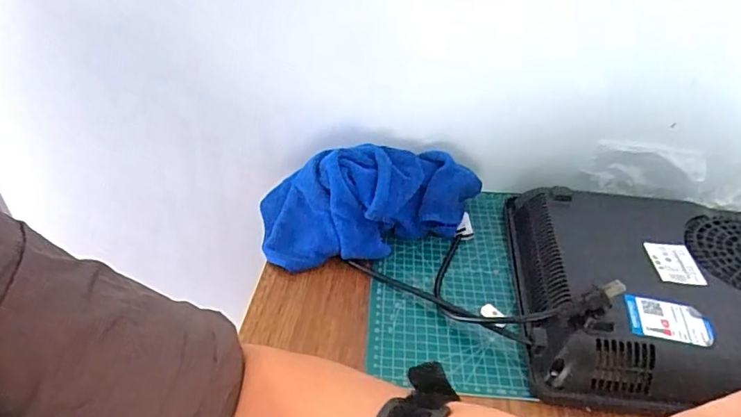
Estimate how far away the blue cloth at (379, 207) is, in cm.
58.3
